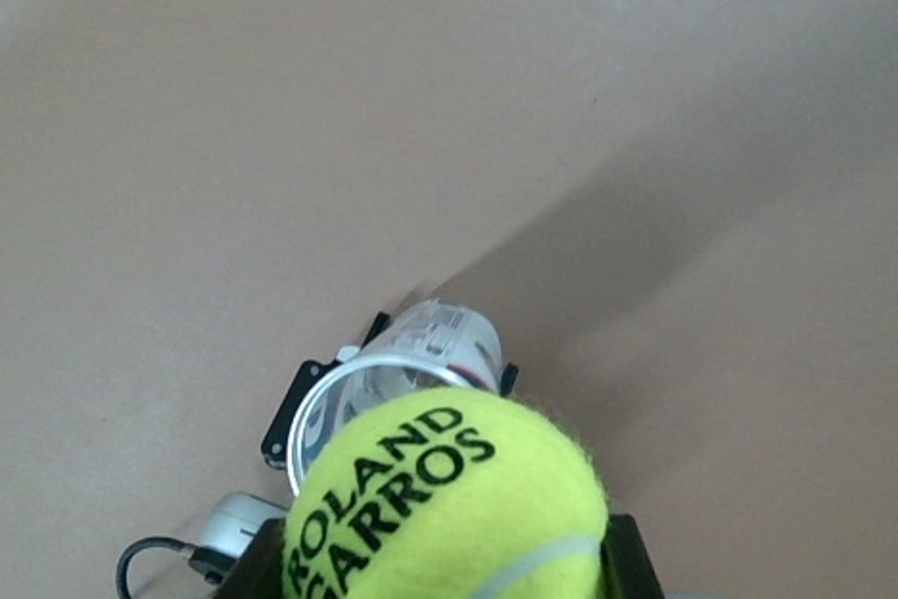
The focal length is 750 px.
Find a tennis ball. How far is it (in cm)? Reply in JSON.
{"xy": [444, 527], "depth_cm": 12.0}
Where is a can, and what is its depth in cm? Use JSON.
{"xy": [465, 340], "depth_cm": 33.5}
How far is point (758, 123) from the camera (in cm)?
43.8
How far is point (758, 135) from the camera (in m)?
0.439
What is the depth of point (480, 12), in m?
0.436
